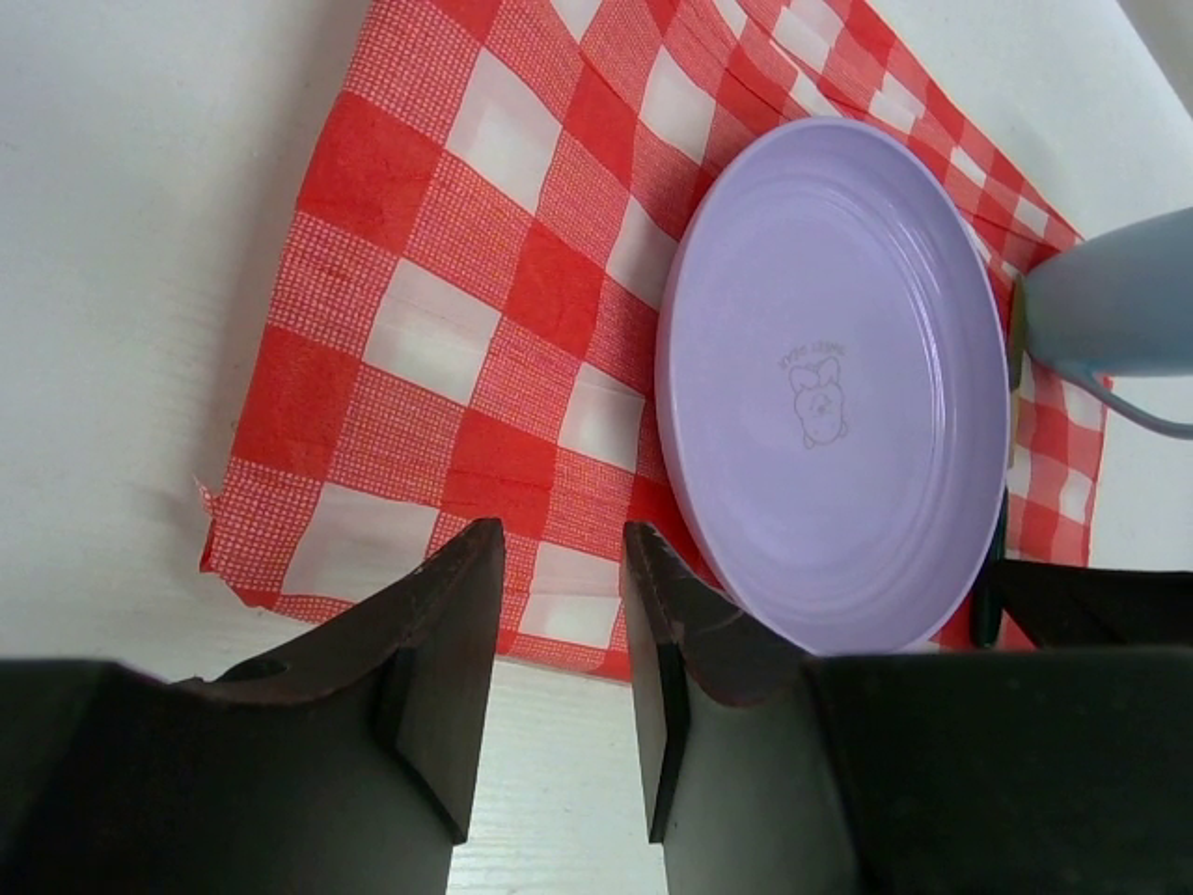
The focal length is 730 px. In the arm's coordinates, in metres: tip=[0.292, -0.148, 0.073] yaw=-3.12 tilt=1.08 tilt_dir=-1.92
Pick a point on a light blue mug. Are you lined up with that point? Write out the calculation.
Light blue mug: pixel (1108, 306)
Where the gripper would land if it went straight down: (450, 531)
Error right in the image ≈ 0.320 m
Error up in the image ≈ 0.102 m
Image right, in the arm's axes = (cos(yaw), sin(yaw)) = (cos(-3.12), sin(-3.12)) = (-1.000, -0.022)
Image up, in the arm's axes = (-sin(yaw), cos(yaw)) = (0.022, -1.000)
Move = error right × image right + error up × image up = 0.320 × (-1.000, -0.022) + 0.102 × (0.022, -1.000) = (-0.318, -0.109) m
Goal = tip + move = (0.292, -0.148) + (-0.318, -0.109) = (-0.026, -0.257) m
Distance to move = √((-0.318)² + (-0.109)²) = 0.336 m
Lined up (within 0.02 m)? 0.336 ≥ 0.02, so no
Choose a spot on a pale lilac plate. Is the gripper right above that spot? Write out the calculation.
Pale lilac plate: pixel (830, 373)
Where the gripper would land if it went straight down: (450, 531)
Error right in the image ≈ 0.156 m
Error up in the image ≈ 0.059 m
Image right, in the arm's axes = (cos(yaw), sin(yaw)) = (cos(-3.12), sin(-3.12)) = (-1.000, -0.022)
Image up, in the arm's axes = (-sin(yaw), cos(yaw)) = (0.022, -1.000)
Move = error right × image right + error up × image up = 0.156 × (-1.000, -0.022) + 0.059 × (0.022, -1.000) = (-0.155, -0.062) m
Goal = tip + move = (0.292, -0.148) + (-0.155, -0.062) = (0.137, -0.210) m
Distance to move = √((-0.155)² + (-0.062)²) = 0.167 m
Lined up (within 0.02 m)? 0.167 ≥ 0.02, so no
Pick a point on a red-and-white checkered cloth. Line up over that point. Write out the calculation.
Red-and-white checkered cloth: pixel (519, 153)
Where the gripper would land if it went straight down: (450, 531)
Error right in the image ≈ 0.006 m
Error up in the image ≈ 0.098 m
Image right, in the arm's axes = (cos(yaw), sin(yaw)) = (cos(-3.12), sin(-3.12)) = (-1.000, -0.022)
Image up, in the arm's axes = (-sin(yaw), cos(yaw)) = (0.022, -1.000)
Move = error right × image right + error up × image up = 0.006 × (-1.000, -0.022) + 0.098 × (0.022, -1.000) = (-0.004, -0.098) m
Goal = tip + move = (0.292, -0.148) + (-0.004, -0.098) = (0.288, -0.246) m
Distance to move = √((-0.004)² + (-0.098)²) = 0.098 m
Lined up to begin with (within 0.02 m)? 0.098 ≥ 0.02, so no
